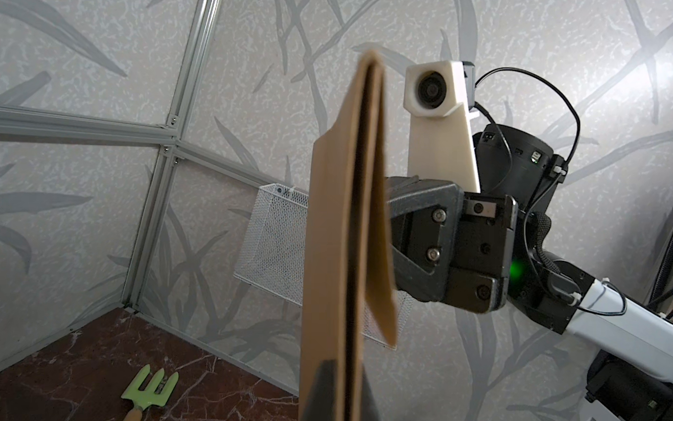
The distance between the camera and the spot at pixel [285, 202] comes out to 69.2 centimeters.
The z-distance from the camera to the spot at pixel [246, 159] is 75.5 centimeters.
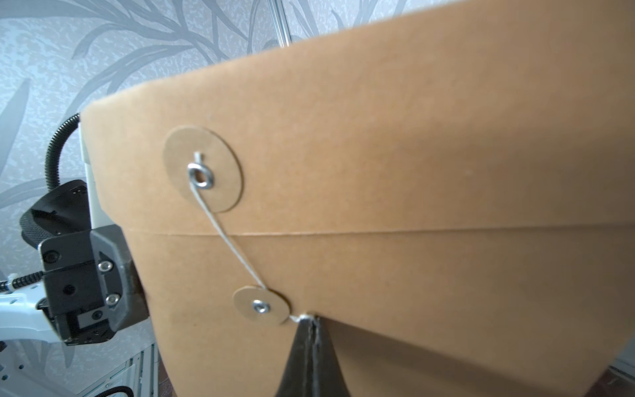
The distance between the camera and the spot at pixel [247, 242] comes out to 8.5 centimeters.
The z-distance from the camera to the spot at pixel [122, 382] is 61.4 centimeters.
